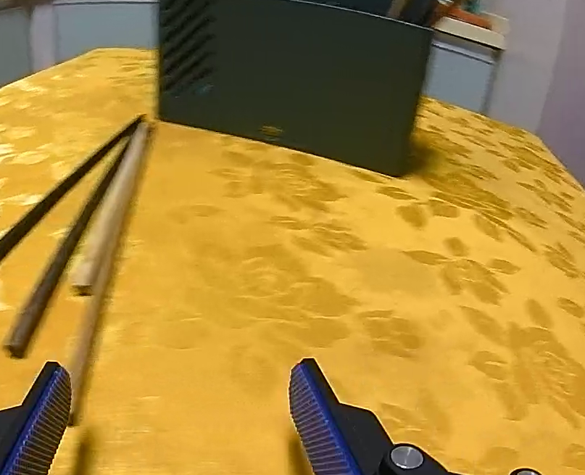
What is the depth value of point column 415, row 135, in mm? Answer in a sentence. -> From where the picture was taken, point column 415, row 135 is about 426 millimeters away.
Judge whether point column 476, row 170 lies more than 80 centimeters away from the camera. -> no
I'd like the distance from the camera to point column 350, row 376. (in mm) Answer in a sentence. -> The range from the camera to point column 350, row 376 is 167 millimeters.
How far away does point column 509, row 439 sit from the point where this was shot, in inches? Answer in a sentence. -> In this image, the depth of point column 509, row 439 is roughly 6.0 inches.
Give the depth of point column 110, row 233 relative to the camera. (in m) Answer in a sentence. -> Seen from the camera, point column 110, row 233 lies at a depth of 0.211 meters.
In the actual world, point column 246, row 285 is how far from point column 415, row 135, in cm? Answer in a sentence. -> The segment joining point column 246, row 285 and point column 415, row 135 has a length of 29.6 centimeters.
